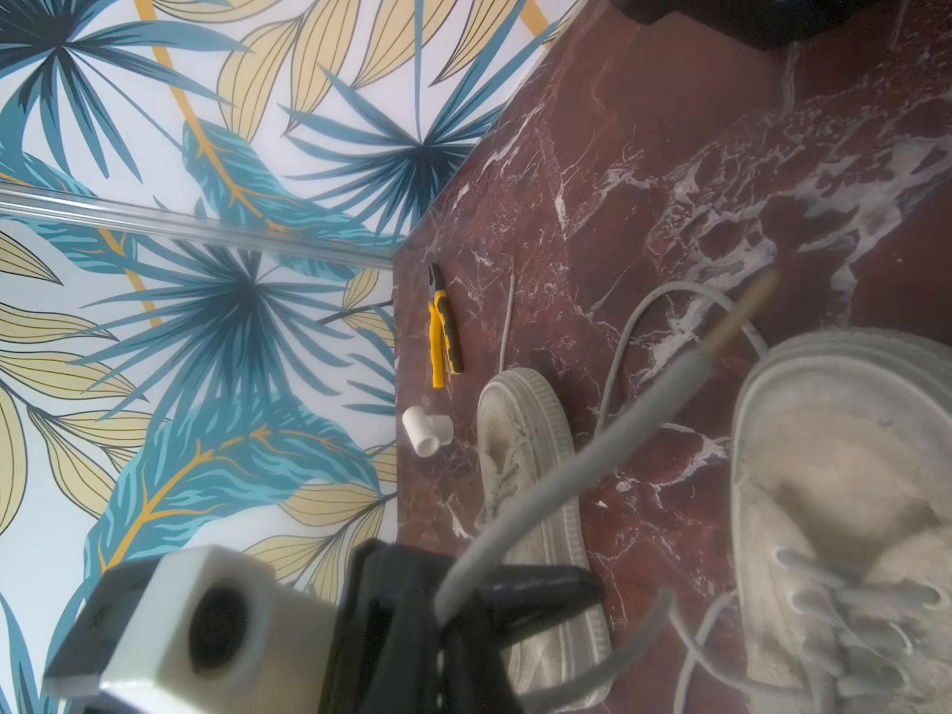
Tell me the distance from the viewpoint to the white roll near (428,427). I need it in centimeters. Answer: 52.8 centimeters
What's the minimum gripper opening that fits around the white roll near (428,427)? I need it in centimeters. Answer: 6.2 centimeters
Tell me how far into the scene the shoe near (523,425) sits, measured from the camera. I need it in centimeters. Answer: 34.4 centimeters
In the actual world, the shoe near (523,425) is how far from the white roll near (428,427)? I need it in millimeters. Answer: 206 millimeters
